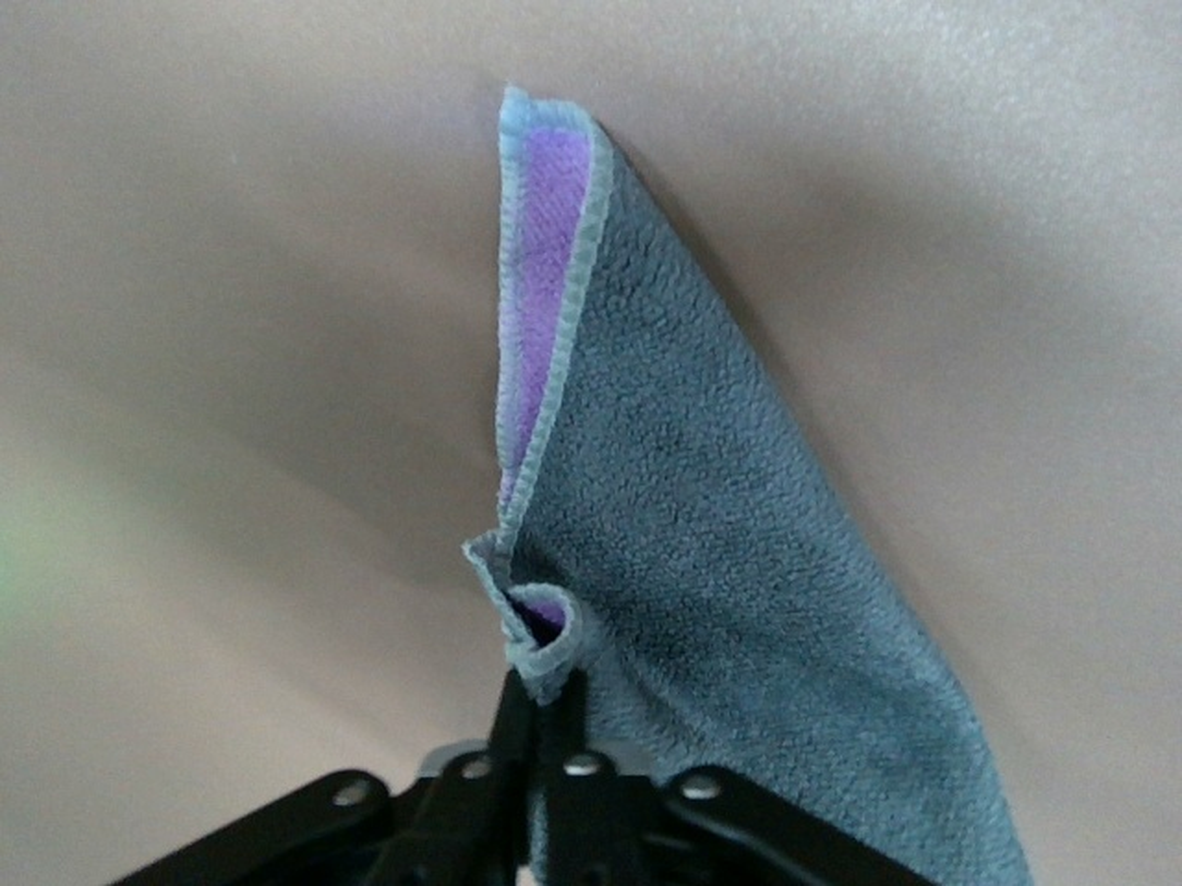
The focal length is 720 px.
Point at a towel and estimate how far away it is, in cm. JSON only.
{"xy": [675, 552], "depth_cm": 16.5}
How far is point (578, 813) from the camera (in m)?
0.101
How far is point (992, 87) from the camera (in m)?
0.121
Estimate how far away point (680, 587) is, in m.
0.167
